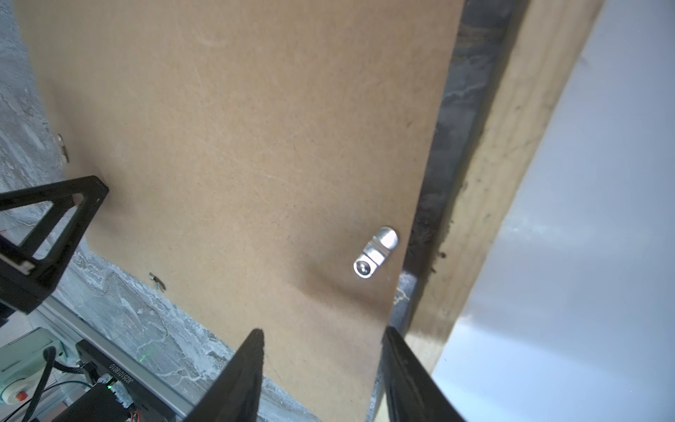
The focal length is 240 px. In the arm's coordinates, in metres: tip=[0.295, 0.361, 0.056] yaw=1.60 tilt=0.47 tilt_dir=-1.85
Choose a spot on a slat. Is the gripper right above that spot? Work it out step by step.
Slat: pixel (493, 182)
Where the gripper would land: (341, 300)
Gap right in the picture ≈ 0.050 m
Gap up in the picture ≈ 0.063 m
Picture right, in the arm's axes = (cos(yaw), sin(yaw)) = (cos(1.60), sin(1.60)) = (-0.029, 1.000)
Picture up, in the arm's axes = (-sin(yaw), cos(yaw)) = (-1.000, -0.029)
Move = gap right × picture right + gap up × picture up = 0.050 × (-0.029, 1.000) + 0.063 × (-1.000, -0.029) = (-0.064, 0.048) m
Target = tip + move = (0.295, 0.361) + (-0.064, 0.048) = (0.231, 0.409) m
Distance to move = √((-0.064)² + 0.048²) = 0.080 m
Lined up (within 0.02 m)? 0.080 ≥ 0.02, so no
